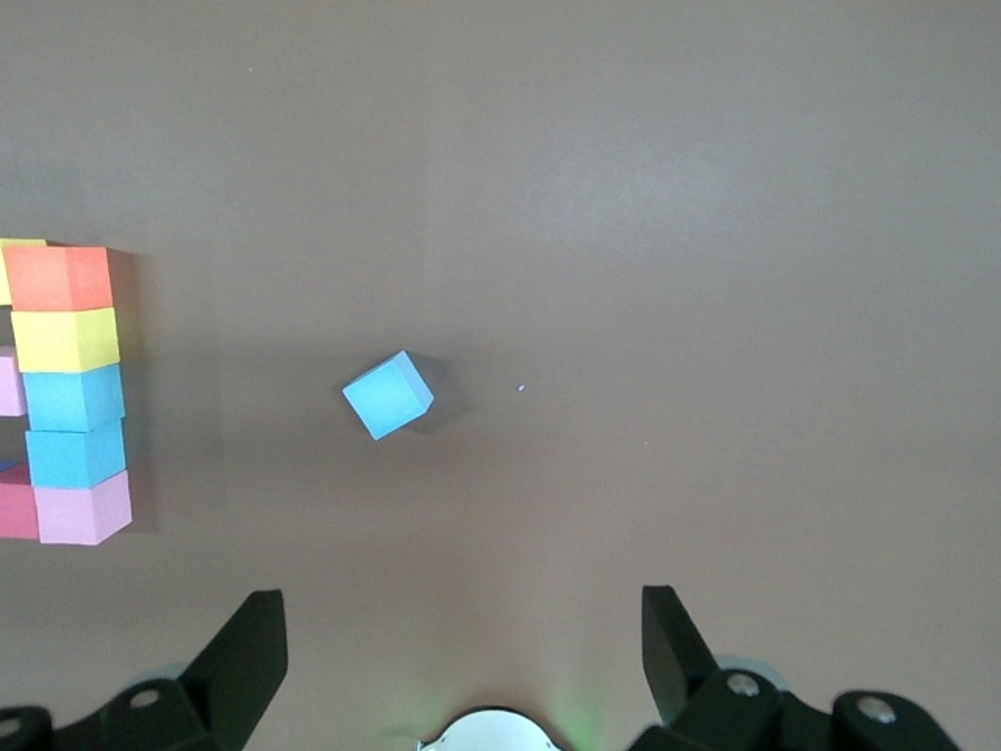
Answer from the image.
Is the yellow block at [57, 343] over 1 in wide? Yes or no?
Yes
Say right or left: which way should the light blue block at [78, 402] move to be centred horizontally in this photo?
Right
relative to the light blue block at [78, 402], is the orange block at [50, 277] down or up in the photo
Up
